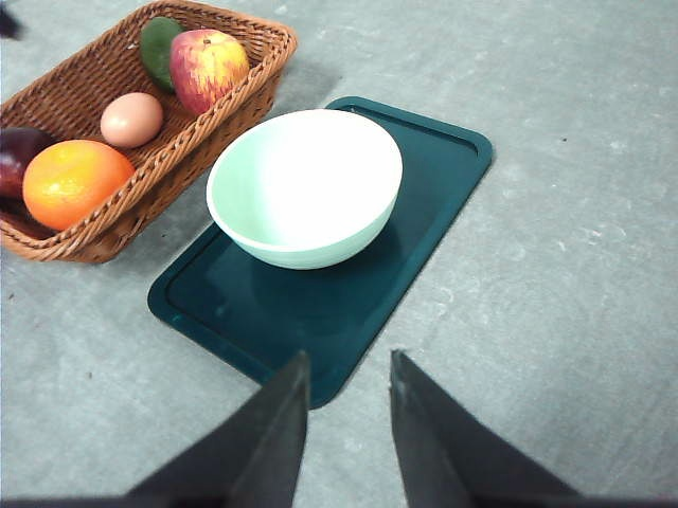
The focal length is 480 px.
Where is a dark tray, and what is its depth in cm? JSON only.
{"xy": [250, 311], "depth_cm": 33.6}
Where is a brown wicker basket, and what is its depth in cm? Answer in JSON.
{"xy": [61, 103], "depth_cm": 44.4}
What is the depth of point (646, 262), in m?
0.33
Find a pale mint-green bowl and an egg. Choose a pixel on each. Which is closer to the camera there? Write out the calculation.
Pale mint-green bowl: pixel (302, 189), depth ≈ 36.7 cm
Egg: pixel (132, 119), depth ≈ 41.6 cm
Compare the depths: 36.7 < 41.6
Answer: pale mint-green bowl
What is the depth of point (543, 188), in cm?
37.4
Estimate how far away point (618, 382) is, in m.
0.28
